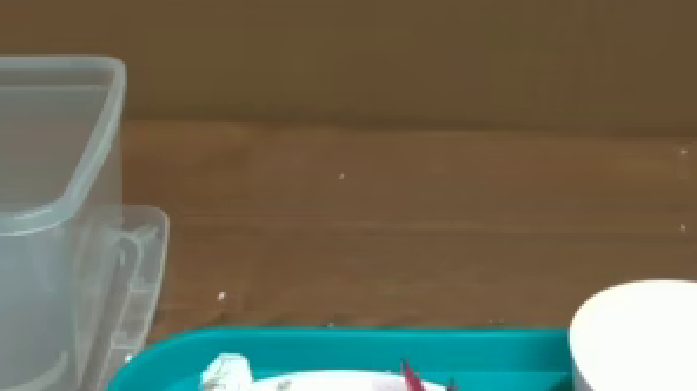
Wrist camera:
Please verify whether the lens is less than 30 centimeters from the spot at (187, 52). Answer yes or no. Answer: no
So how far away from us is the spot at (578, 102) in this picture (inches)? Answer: 24.0 inches, roughly.
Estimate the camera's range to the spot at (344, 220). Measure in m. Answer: Roughly 0.480 meters from the viewpoint.
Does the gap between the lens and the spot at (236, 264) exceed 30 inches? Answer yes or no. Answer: no
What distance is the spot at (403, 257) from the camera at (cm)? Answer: Roughly 44.7 centimeters.
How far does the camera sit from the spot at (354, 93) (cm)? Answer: Looks like 60.6 centimeters.
